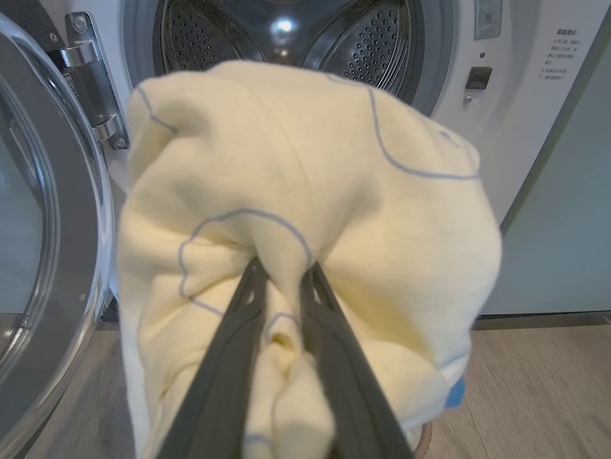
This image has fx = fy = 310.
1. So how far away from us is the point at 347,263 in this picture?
0.098 m
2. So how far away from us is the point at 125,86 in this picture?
0.311 m
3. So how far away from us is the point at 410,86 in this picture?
0.333 m
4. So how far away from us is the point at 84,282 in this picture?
0.231 m
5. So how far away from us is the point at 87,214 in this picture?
0.224 m
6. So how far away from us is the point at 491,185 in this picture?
0.396 m
